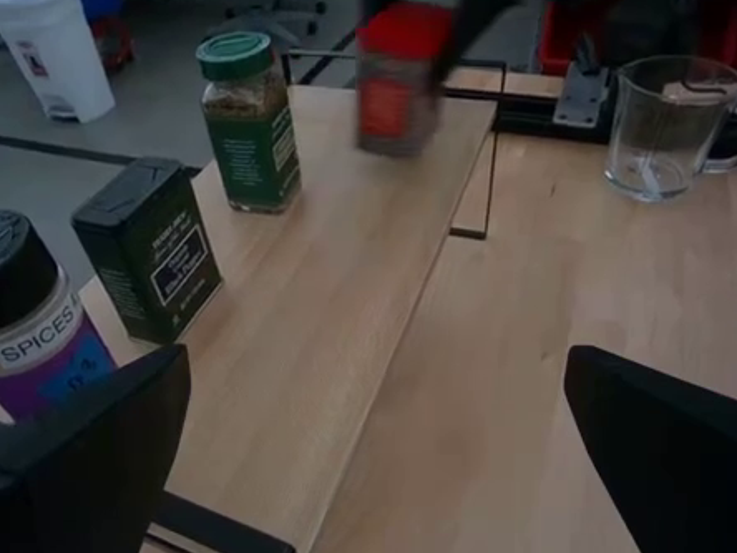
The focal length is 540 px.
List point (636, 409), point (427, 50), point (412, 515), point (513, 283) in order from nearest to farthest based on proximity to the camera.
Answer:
point (636, 409) → point (427, 50) → point (412, 515) → point (513, 283)

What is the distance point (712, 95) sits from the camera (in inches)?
21.20

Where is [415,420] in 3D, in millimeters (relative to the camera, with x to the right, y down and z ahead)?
(35, 110, 412)

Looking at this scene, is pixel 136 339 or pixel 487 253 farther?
pixel 487 253

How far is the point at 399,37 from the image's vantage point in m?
0.315

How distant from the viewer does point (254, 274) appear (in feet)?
1.062

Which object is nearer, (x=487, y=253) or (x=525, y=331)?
(x=525, y=331)

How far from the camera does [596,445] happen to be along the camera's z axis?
100 millimetres

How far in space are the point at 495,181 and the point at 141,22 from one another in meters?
3.861

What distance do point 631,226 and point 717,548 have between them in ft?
1.774

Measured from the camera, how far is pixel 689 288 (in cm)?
49.5

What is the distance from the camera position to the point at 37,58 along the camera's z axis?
2414 millimetres

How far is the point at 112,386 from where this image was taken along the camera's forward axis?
0.083 m

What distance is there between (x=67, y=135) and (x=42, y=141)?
4.70 inches

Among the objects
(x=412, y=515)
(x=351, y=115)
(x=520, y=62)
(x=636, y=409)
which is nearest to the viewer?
(x=636, y=409)

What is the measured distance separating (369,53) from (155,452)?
0.920 feet

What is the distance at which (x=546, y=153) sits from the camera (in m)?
0.671

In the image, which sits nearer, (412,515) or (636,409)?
(636,409)

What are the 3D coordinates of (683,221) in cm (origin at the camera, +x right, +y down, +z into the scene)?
(31.6, -5.5, 56.2)

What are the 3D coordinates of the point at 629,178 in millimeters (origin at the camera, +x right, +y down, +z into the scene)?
(276, -104, 588)

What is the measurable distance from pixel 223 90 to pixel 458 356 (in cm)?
27.9

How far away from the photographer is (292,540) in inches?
8.12

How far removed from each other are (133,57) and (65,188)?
4.624 feet
